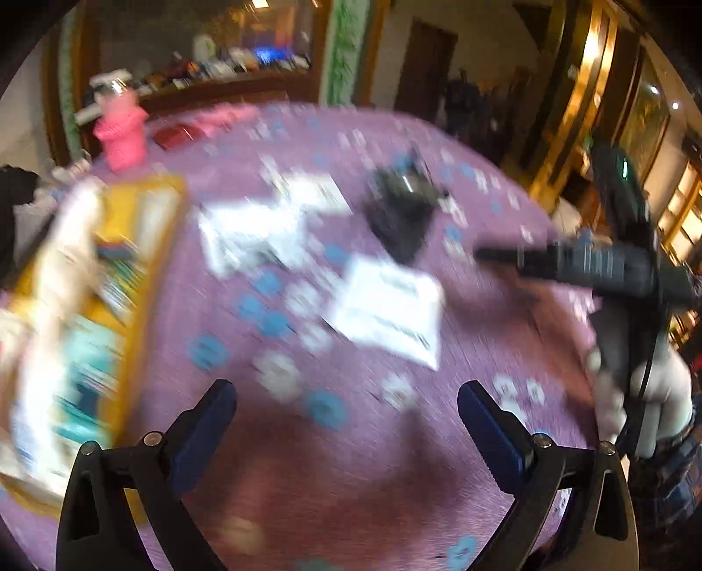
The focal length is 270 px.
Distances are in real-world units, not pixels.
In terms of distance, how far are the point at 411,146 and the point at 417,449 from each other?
1.678 feet

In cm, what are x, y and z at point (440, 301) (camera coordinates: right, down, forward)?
(7.5, -0.1, 20.9)

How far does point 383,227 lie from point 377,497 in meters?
0.207

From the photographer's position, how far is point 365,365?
164mm

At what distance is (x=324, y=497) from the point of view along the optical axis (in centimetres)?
11.0

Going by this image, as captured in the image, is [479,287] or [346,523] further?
[479,287]

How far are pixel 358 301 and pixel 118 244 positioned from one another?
0.195m

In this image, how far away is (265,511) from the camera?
0.328 feet

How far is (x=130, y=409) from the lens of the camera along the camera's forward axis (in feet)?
0.341

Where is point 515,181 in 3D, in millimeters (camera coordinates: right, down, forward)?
(1390, -1004, 1742)

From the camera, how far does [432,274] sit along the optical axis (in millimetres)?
228

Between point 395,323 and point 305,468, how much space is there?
0.363 ft

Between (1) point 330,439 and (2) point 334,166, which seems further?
(2) point 334,166

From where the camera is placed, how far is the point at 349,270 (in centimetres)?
21.4

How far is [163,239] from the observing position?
0.537ft

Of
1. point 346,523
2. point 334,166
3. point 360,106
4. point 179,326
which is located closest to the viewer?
point 346,523

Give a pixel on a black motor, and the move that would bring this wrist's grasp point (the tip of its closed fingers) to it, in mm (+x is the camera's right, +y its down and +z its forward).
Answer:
[402, 215], offset (47, -109, 88)

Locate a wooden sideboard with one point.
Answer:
(228,84)

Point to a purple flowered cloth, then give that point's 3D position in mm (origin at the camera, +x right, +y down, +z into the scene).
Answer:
(351, 483), at (2, 94, 118)

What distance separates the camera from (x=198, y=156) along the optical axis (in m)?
0.324
